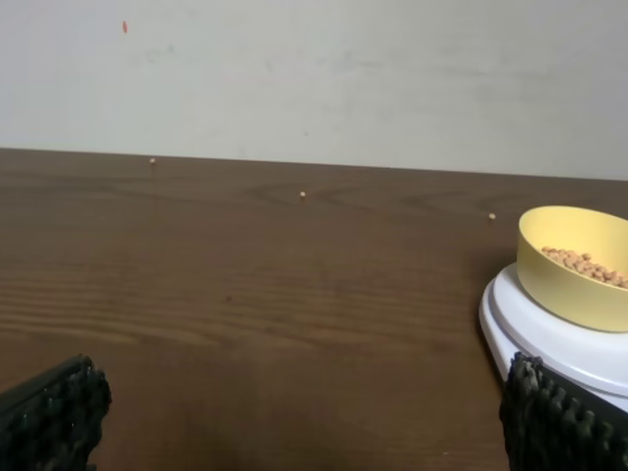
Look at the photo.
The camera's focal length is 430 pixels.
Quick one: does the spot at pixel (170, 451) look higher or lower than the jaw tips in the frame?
The spot at pixel (170, 451) is lower in the frame.
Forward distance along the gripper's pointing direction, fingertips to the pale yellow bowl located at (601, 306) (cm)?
Looks like 16.2 centimeters.
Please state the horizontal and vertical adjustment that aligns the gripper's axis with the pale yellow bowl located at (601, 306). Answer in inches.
Go 7.7 inches right and 3.7 inches down.
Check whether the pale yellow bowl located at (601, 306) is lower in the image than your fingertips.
No.
